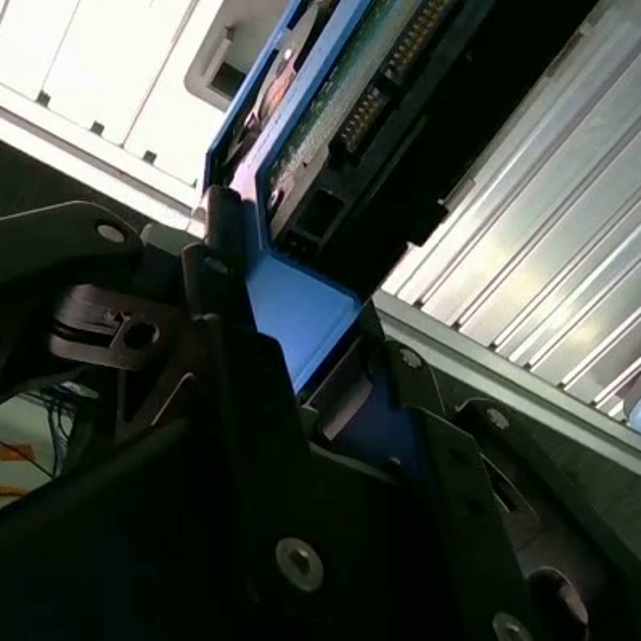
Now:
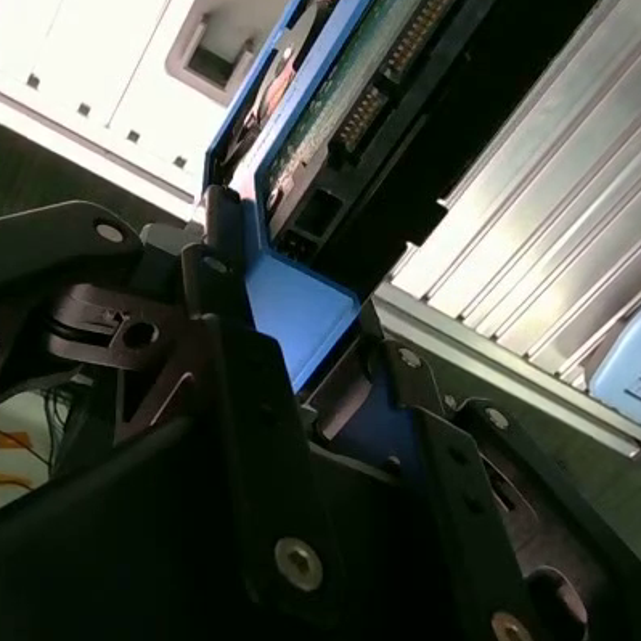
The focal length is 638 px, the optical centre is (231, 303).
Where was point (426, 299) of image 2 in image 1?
[457, 326]
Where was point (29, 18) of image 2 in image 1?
[39, 31]
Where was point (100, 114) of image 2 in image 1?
[114, 134]
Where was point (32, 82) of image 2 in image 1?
[42, 100]
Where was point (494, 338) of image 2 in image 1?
[527, 366]
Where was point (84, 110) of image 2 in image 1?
[97, 128]
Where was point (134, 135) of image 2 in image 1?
[150, 156]
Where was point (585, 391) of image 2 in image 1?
[622, 421]
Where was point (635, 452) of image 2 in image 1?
out of view
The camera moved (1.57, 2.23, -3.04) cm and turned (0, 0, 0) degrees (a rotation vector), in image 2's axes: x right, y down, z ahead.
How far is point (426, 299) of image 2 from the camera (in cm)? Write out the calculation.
Same point in image 1: (457, 326)
Lens distortion: small
Corrected for the turn = (457, 326) rotated by (0, 0, 0) degrees = (457, 326)
Shift in x = 457 - 426 = 31 px
Pixels from centre = 457 - 231 = 226 px
Depth = (focal length * move right - pixels from centre * move ahead) / shift = (638 * 1.57 - 226 * (-3.04)) / 31 = (1001.66 - (-687.04)) / 31 = 1688.7 / 31 = 54.5 cm
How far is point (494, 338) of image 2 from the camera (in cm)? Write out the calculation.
Same point in image 1: (527, 366)
Lens distortion: small
Corrected for the turn = (527, 366) rotated by (0, 0, 0) degrees = (527, 366)
Shift in x = 527 - 494 = 33 px
Pixels from centre = 527 - 231 = 296 px
Depth = (focal length * move right - pixels from centre * move ahead) / shift = (638 * 1.57 - 296 * (-3.04)) / 33 = (1001.66 - (-899.84)) / 33 = 1901.5 / 33 = 57.6 cm
